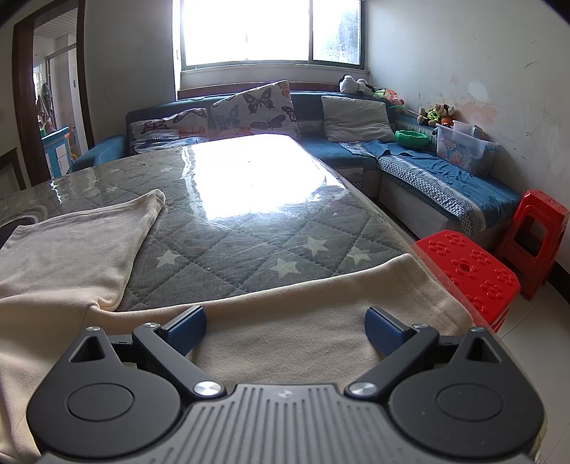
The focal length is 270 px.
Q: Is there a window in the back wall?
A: Yes, there is a bright window in the back wall.
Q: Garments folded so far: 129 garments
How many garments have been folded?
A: 129 garments have been folded so far.
Q: From this vantage point, how far off is the spot at pixel (x=330, y=40) (m)?
A: It's about 2.24 metres away.
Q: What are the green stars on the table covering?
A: The stars on the table covering are grey, not green.
Q: The spot at pixel (x=449, y=129) and the spot at pixel (x=481, y=208): which one is nearer to the camera?
A: Going with the spot at pixel (x=481, y=208).
Q: If you measured from the camera, how much farther would the blue sofa at (x=428, y=167) be than the cream garment at (x=285, y=321) (m)?
A: I'd say 1.22 metres.
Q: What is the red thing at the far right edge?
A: A plastic stool.
Q: Need depth of the spot at pixel (x=186, y=132) from the camera. Give it in m.
A: 1.64 metres from the camera.
